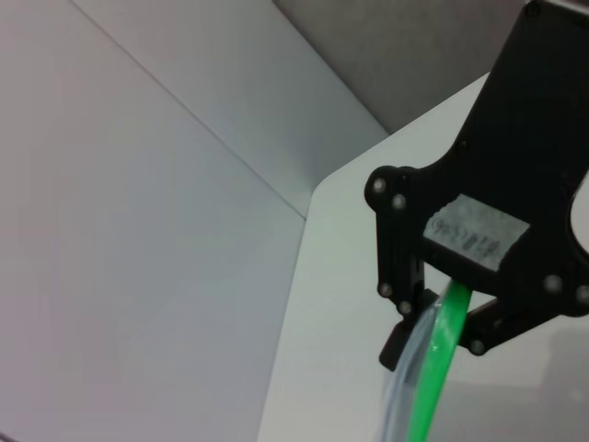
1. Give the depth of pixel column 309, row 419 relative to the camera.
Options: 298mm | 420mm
420mm
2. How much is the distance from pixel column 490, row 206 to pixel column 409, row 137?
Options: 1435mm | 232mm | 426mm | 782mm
426mm
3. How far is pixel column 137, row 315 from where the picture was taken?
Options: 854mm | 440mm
440mm
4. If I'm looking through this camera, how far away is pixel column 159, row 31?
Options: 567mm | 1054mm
567mm
